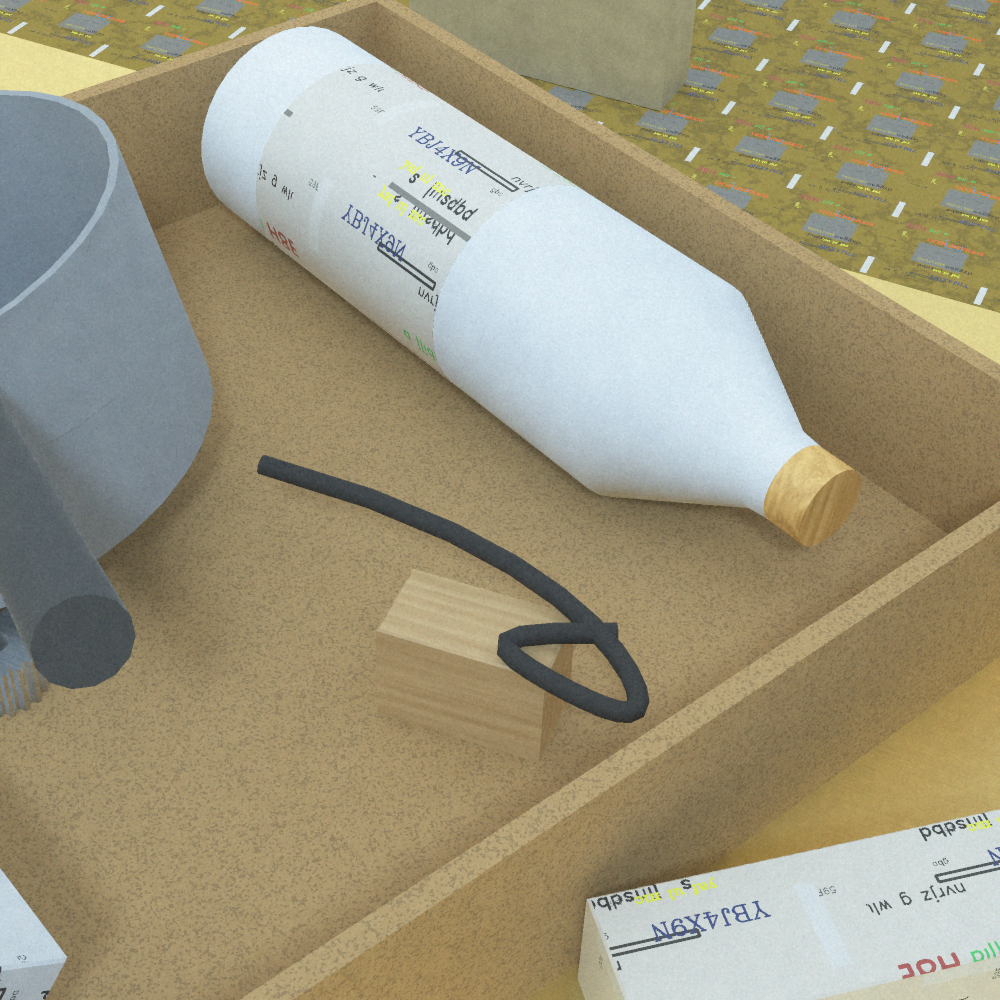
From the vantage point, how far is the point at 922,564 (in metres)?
0.52

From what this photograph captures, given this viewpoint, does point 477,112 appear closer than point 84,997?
No

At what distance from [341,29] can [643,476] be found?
292 mm

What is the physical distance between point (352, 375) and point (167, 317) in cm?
13.2

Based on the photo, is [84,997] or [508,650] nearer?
[84,997]

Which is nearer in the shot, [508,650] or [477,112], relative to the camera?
[508,650]

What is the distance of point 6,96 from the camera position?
60.8 cm

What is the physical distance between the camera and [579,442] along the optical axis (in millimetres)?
602

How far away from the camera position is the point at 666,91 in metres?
2.72

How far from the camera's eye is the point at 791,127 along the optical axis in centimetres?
270.6

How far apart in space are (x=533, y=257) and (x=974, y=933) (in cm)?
27.5

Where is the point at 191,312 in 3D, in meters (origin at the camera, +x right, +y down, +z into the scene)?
(-0.127, -0.077, 0.724)

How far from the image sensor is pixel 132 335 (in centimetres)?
55.1

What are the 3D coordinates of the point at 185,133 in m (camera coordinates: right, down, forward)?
(-0.135, -0.157, 0.752)

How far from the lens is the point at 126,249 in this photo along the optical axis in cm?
54.8

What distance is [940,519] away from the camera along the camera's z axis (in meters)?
0.64

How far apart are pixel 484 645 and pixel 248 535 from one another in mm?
128

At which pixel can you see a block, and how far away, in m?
(464,666), 0.535 m
